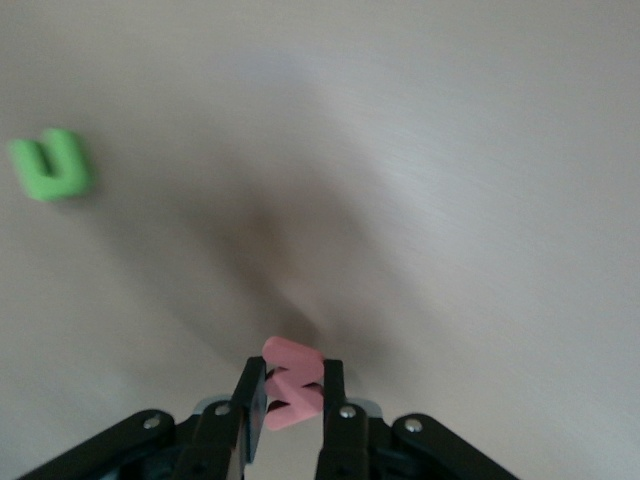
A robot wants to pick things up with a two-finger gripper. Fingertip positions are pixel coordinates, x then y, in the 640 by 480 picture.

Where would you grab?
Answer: [[9, 184], [112, 146]]

